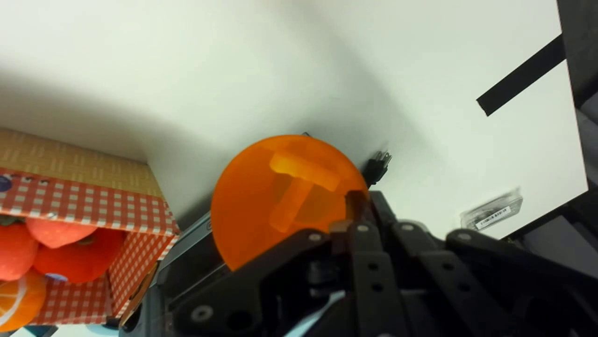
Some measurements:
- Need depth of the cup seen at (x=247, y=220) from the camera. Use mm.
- 176 mm.
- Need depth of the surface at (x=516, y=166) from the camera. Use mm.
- 590 mm.
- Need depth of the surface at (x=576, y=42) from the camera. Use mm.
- 1386 mm.
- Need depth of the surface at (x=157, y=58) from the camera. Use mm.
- 283 mm.
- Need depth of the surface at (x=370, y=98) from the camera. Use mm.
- 383 mm.
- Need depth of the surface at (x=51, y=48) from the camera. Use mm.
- 255 mm.
